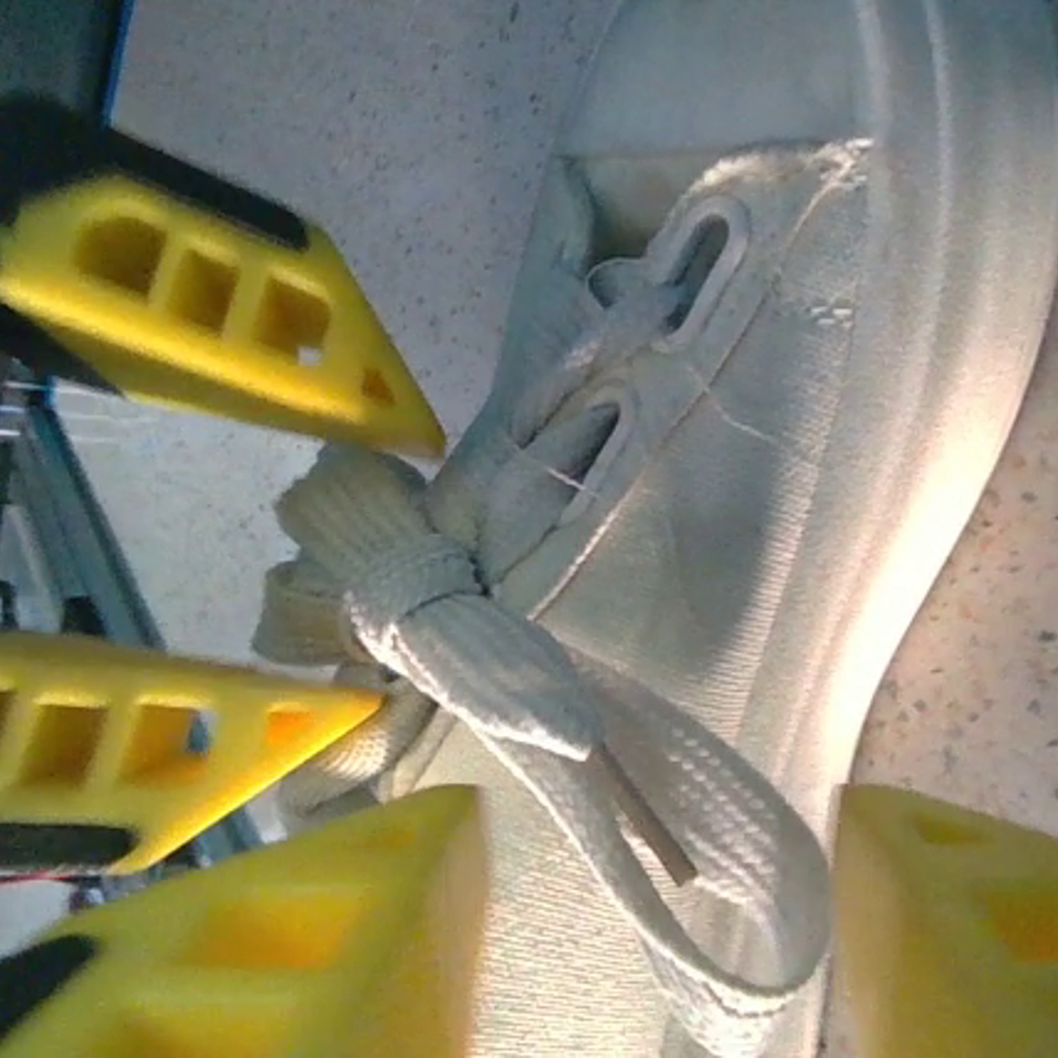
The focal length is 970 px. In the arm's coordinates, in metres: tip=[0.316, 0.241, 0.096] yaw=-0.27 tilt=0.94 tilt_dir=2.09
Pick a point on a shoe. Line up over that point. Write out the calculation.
Shoe: at (639, 606)
Going straight down, the gripper lands at: (1037, 743)
Error right in the picture ≈ -0.031 m
Error up in the picture ≈ 0.023 m
Picture right, in the arm's axes = (cos(yaw), sin(yaw)) = (cos(-0.27), sin(-0.27)) = (0.964, -0.267)
Picture up, in the arm's axes = (-sin(yaw), cos(yaw)) = (0.267, 0.964)
Move = error right * picture right + error up * picture up = -0.031 * (0.964, -0.267) + 0.023 * (0.267, 0.964) = (-0.024, 0.030) m
New position = tip + move = (0.316, 0.241) + (-0.024, 0.030) = (0.292, 0.271) m
Distance to move = sqrt((-0.024)^2 + 0.030^2) = 0.038 m
Lined up to begin with (within 0.02 m)? 0.038 >= 0.02, so no
